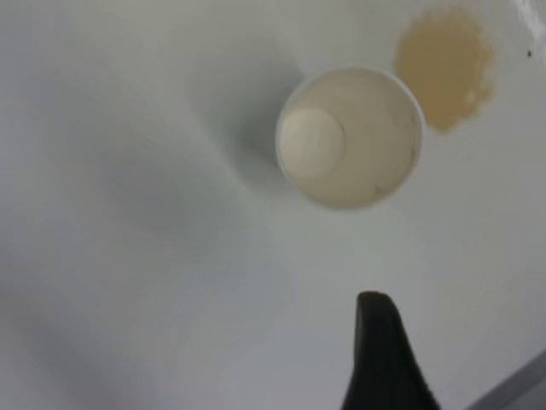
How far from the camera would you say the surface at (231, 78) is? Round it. 42cm.
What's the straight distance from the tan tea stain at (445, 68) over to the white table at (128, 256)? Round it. 30cm.
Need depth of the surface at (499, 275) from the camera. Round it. 47cm.
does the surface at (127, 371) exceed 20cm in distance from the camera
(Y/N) Y.
